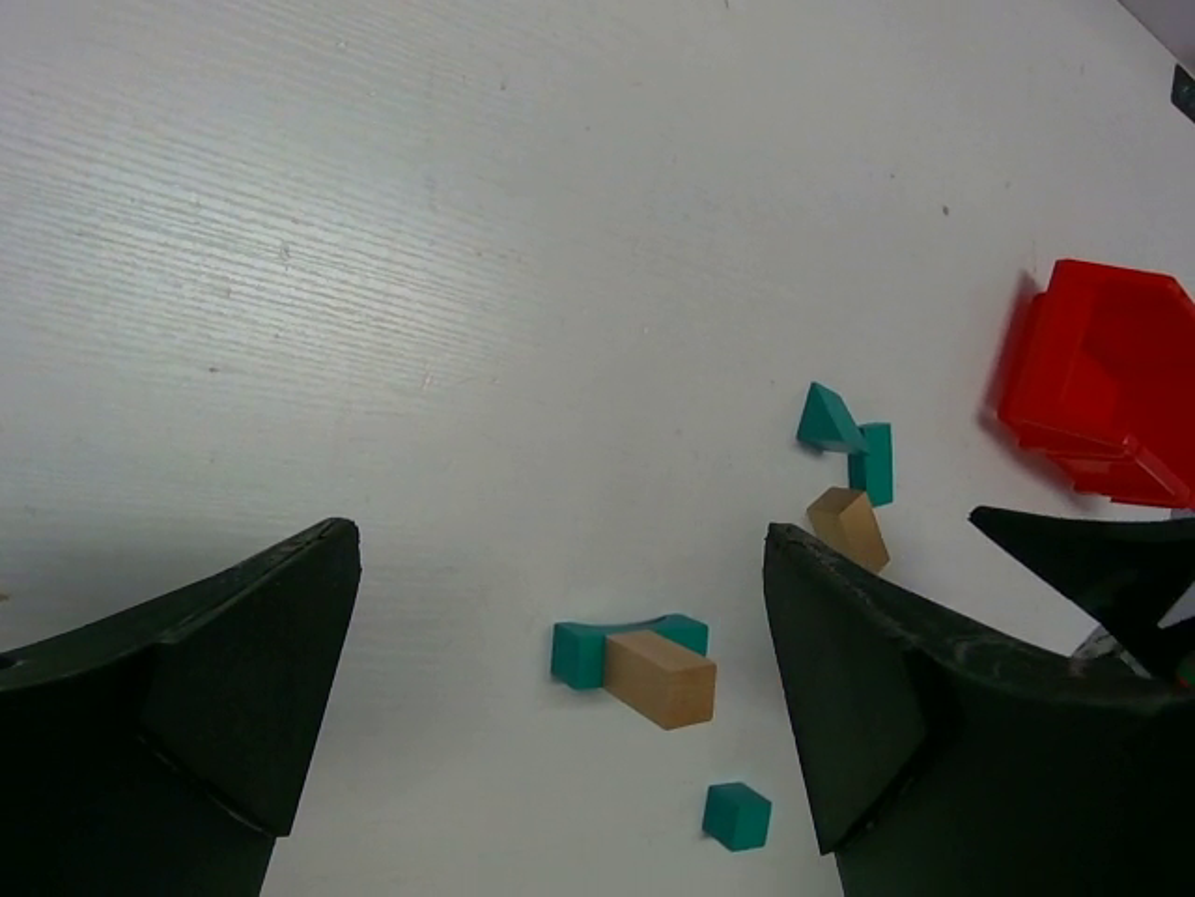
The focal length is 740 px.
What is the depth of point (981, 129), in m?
0.484
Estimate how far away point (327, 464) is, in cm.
29.0
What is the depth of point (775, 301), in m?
0.404
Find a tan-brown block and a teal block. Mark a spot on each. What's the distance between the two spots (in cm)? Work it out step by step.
Tan-brown block: at (658, 677), depth ≈ 29.9 cm
Teal block: at (736, 817), depth ≈ 38.8 cm
Difference across the image ≈ 11.4 cm
Depth difference = 38.8 - 29.9 = 8.9 cm
Total distance = √(difference across the image² + depth difference²) = √(11.4² + 8.9²) = 14.5 cm
